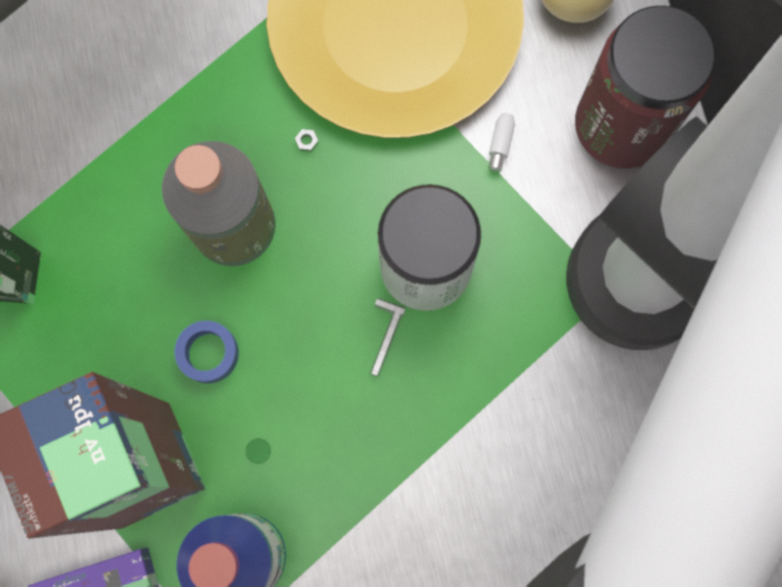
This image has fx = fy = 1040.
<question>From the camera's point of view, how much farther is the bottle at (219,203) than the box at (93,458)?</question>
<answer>117 millimetres</answer>
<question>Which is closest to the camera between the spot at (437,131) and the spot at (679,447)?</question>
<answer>the spot at (679,447)</answer>
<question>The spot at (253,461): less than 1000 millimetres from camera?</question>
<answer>yep</answer>
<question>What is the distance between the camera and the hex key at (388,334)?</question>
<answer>828 millimetres</answer>
